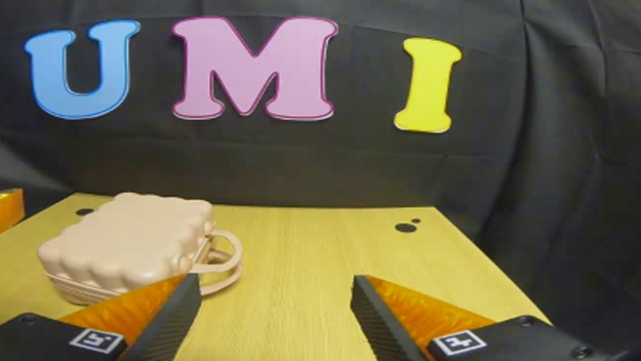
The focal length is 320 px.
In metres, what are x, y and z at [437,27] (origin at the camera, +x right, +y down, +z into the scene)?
(0.316, -0.428, 0.664)

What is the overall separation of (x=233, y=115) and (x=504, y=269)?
1010 mm

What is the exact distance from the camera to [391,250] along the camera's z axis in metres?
0.691

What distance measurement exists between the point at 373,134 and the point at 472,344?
2.293ft

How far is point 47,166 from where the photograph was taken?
630 millimetres

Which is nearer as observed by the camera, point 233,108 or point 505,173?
point 233,108

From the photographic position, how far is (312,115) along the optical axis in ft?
2.303

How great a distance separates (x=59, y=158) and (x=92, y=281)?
561 millimetres

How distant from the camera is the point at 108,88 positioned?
585 millimetres

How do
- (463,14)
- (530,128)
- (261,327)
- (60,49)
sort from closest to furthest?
1. (261,327)
2. (60,49)
3. (463,14)
4. (530,128)

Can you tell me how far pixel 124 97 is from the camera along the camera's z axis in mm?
606

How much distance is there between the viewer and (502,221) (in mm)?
918

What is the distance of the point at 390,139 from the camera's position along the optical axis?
2.499 ft

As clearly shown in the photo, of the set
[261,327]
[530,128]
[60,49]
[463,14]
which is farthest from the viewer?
[530,128]

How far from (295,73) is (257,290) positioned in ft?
1.694

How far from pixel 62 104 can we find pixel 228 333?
721 millimetres

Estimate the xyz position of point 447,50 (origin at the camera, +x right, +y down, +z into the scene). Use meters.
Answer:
(0.341, -0.368, 0.690)

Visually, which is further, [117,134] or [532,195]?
[532,195]

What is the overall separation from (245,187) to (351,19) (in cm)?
53.7

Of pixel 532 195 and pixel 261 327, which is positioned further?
pixel 532 195

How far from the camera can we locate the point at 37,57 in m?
0.483

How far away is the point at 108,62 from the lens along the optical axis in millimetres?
560

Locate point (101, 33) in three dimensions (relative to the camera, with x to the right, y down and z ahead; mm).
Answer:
(-508, -401, 525)
